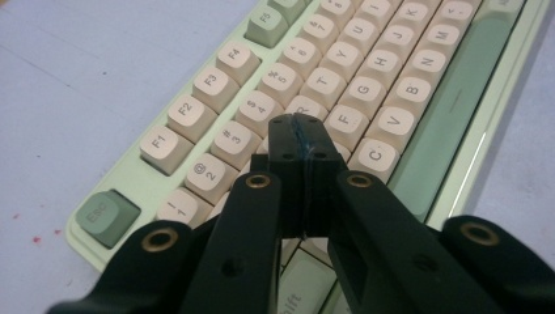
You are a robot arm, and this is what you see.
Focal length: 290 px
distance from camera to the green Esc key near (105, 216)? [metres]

0.114 m

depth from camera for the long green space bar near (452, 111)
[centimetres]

12.2 cm

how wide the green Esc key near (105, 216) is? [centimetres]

1.9 cm

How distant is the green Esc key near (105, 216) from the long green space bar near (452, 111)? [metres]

0.152 m

